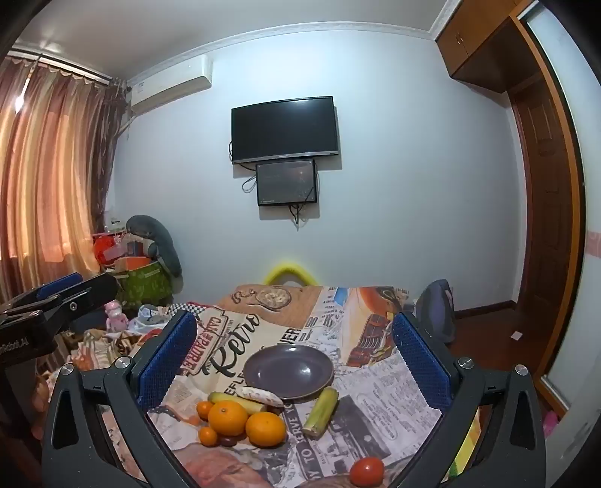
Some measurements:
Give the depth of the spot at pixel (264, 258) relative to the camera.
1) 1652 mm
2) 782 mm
1) 1652 mm
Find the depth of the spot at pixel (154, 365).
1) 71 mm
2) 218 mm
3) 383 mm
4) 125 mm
1) 71 mm
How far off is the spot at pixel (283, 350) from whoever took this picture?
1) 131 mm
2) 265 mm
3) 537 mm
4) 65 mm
3) 537 mm
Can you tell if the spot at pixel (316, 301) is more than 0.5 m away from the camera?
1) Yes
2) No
1) Yes
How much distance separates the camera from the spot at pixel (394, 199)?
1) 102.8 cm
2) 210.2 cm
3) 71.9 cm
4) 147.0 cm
4) 147.0 cm
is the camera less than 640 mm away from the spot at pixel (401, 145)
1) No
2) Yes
1) No
